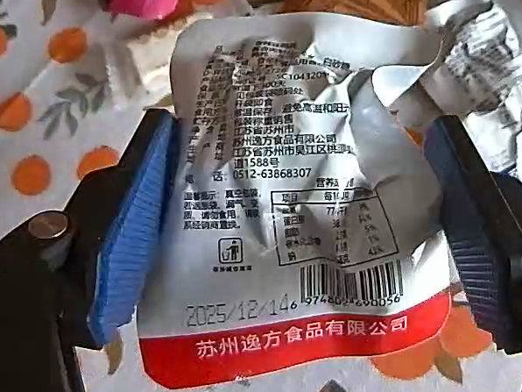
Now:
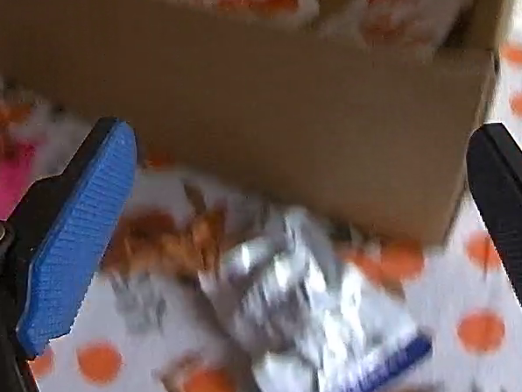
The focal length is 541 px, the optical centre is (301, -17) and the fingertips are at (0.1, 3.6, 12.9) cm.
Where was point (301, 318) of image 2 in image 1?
[506, 71]
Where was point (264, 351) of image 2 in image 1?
[465, 107]
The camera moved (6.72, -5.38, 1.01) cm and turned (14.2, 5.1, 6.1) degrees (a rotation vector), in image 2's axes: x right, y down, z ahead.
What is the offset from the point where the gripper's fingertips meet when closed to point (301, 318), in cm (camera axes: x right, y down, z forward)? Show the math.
Match in image 1: (506, 71)
Lens distortion: too large to triangulate
Depth by eye ≈ 17.9 cm
Right of the camera ≈ 0.0 cm
Down from the camera ≈ 12.9 cm
Offset = (right, down, depth) - fingertips = (0.0, 12.9, 17.9) - (0.1, 3.6, 12.9) = (-0.1, 9.3, 5.0) cm
If I closed now, would that point be between the fingertips? no
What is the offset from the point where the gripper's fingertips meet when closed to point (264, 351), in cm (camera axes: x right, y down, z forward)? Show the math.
Match in image 1: (465, 107)
Lens distortion: too large to triangulate
Depth by eye ≈ 17.3 cm
Right of the camera ≈ -1.5 cm
Down from the camera ≈ 14.2 cm
Offset = (right, down, depth) - fingertips = (-1.5, 14.2, 17.3) - (0.1, 3.6, 12.9) = (-1.6, 10.6, 4.4) cm
If I closed now, would that point be between the fingertips? no
